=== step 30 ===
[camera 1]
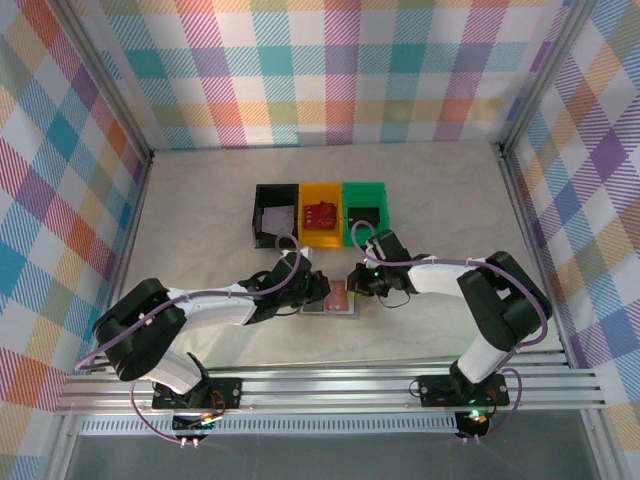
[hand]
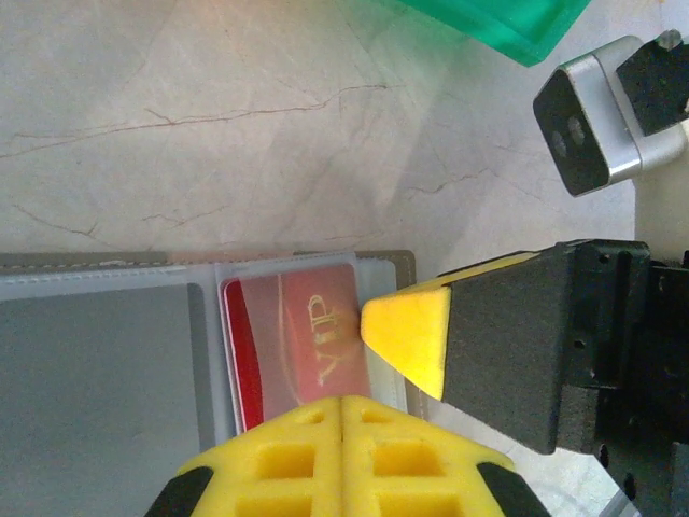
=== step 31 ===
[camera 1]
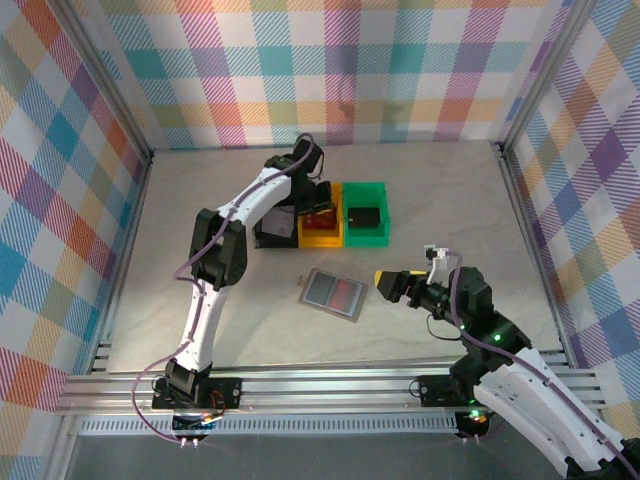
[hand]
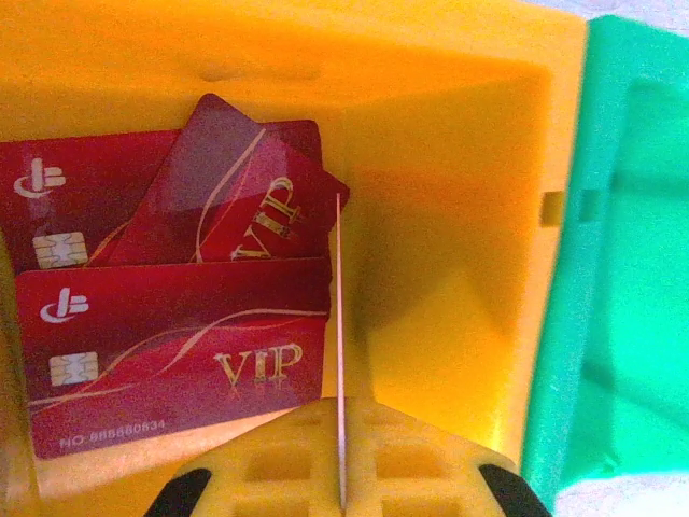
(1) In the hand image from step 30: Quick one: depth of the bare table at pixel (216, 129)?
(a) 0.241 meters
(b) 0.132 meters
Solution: b
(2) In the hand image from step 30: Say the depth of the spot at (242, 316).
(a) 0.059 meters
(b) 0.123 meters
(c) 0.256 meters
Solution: b
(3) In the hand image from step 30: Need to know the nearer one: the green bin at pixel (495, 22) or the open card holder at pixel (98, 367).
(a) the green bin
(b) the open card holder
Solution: b
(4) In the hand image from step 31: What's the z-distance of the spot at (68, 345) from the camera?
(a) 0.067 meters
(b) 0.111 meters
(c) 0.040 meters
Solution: b
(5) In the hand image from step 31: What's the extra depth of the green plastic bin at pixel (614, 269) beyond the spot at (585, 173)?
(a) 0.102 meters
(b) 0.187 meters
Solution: a
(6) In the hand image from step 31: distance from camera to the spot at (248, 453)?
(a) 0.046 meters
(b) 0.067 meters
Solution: b
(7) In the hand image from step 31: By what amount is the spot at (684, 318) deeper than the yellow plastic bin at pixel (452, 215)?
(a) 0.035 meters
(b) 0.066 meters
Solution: b
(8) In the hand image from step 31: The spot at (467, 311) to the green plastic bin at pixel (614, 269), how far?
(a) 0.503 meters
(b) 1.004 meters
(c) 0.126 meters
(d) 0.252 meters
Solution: c
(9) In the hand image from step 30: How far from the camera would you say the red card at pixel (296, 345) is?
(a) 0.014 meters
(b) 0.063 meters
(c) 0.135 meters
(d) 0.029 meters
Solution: c
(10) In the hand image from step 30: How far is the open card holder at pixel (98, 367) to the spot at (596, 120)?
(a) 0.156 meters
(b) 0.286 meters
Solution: a
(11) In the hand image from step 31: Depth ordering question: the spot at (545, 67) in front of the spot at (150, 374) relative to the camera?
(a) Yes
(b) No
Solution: a
